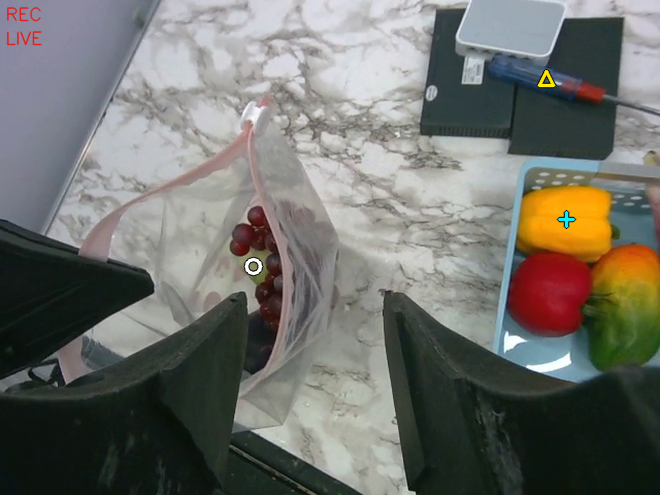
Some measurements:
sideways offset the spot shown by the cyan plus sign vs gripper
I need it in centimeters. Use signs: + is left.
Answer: -22.2
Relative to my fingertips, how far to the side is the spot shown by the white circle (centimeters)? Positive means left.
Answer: +7.6
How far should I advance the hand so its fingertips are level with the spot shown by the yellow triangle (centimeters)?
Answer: 33.5
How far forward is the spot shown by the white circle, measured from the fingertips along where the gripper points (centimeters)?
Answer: 17.7
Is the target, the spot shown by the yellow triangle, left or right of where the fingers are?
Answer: right
